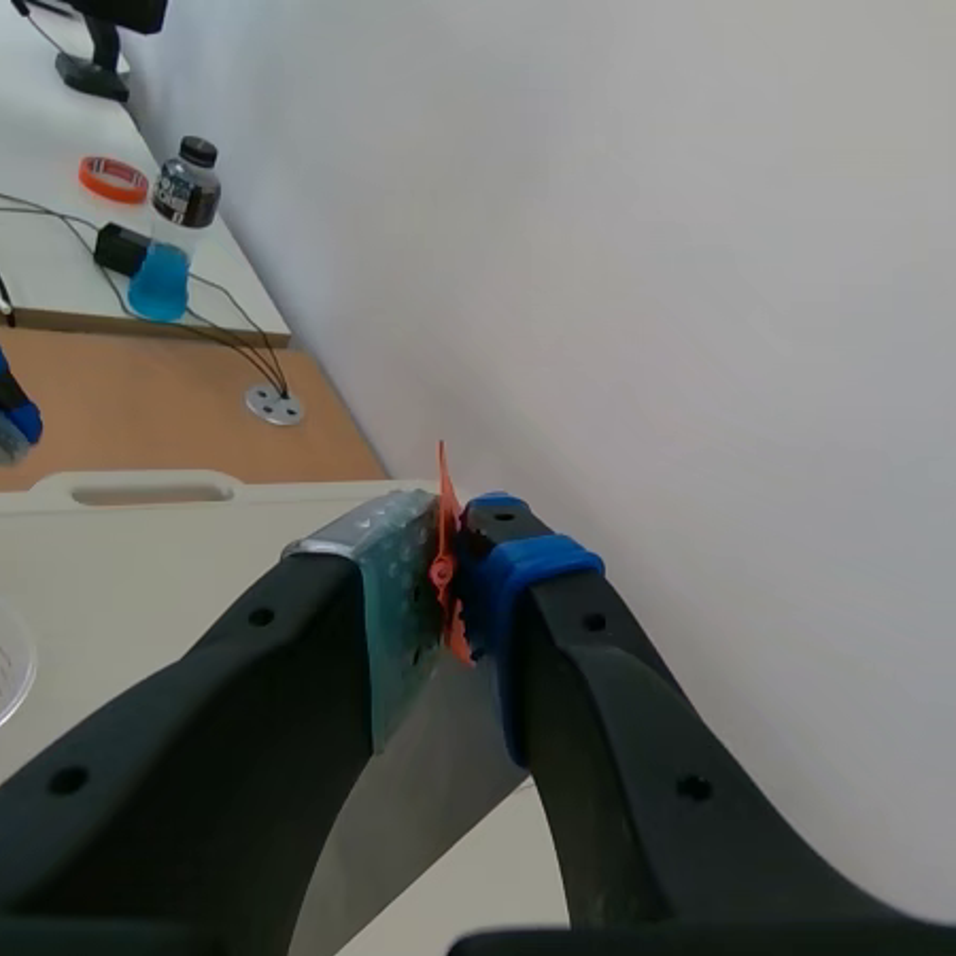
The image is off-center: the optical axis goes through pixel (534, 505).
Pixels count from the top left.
Operator: Using the camera axes x right, y down, z forward, what are the x, y, z coordinates of the bottle in centimeters?
Robot: [-38.8, -35.3, 92.6]
Operator: How is the blue liquid positioned relative to the camera? Give its x, y, z in centimeters, where the axes are x right, y down, z forward.
Robot: [-45.5, -26.5, 100.8]
